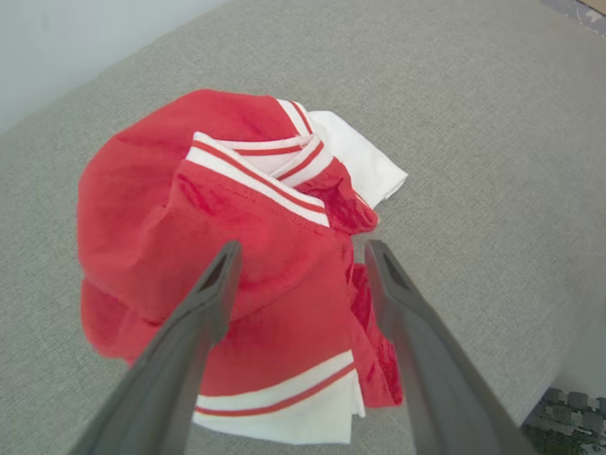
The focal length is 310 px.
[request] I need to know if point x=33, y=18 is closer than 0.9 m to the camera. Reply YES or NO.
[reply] YES
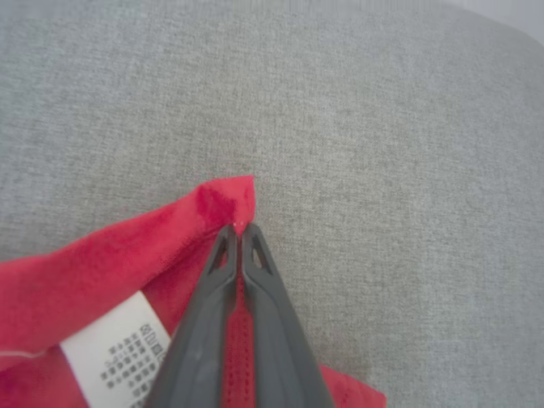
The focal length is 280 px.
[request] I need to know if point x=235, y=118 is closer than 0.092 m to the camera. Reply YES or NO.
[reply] NO
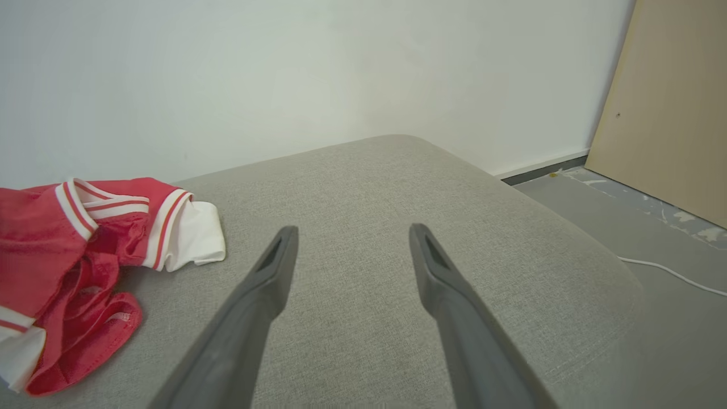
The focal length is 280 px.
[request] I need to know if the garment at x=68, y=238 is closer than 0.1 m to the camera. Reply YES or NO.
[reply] NO
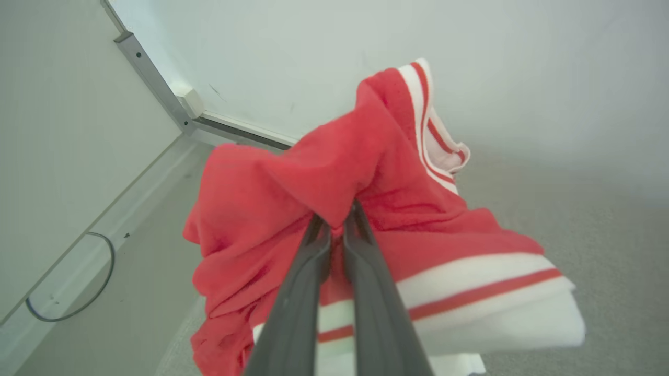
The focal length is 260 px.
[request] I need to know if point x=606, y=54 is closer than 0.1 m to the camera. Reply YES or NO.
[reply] NO
